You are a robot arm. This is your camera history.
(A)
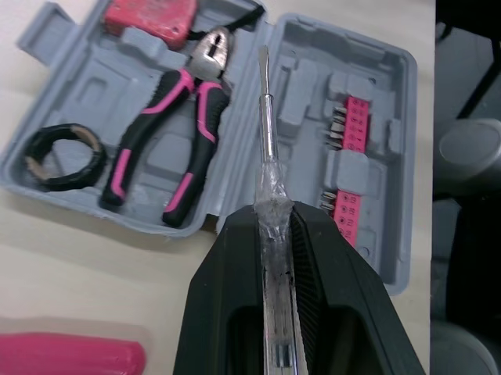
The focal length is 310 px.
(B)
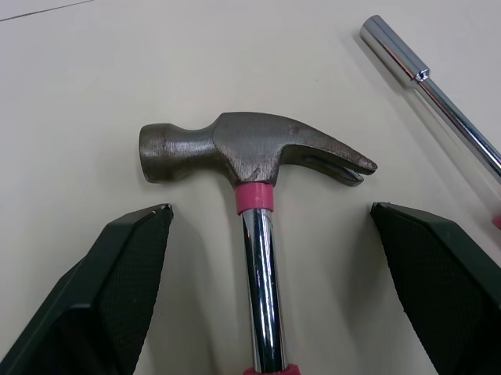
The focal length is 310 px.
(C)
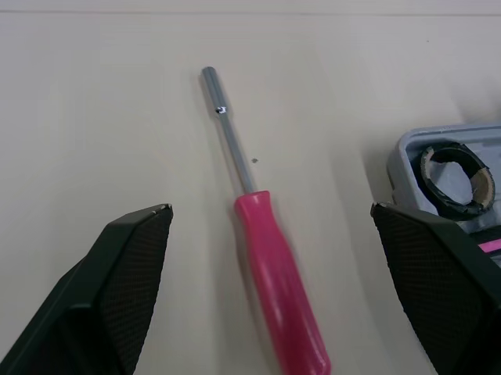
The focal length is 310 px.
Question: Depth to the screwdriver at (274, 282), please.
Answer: Roughly 0.139 m.

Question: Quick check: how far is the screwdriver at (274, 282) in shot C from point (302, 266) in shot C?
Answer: Roughly 0.024 m.

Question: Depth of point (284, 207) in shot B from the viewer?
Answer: Roughly 0.108 m.

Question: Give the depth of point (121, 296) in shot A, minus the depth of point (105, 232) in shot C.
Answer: 0.108 m.

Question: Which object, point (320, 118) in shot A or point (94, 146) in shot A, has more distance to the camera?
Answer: Point (320, 118) in shot A.

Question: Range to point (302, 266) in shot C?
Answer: Roughly 0.157 m.

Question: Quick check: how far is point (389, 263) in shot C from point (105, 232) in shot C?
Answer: Roughly 0.079 m.

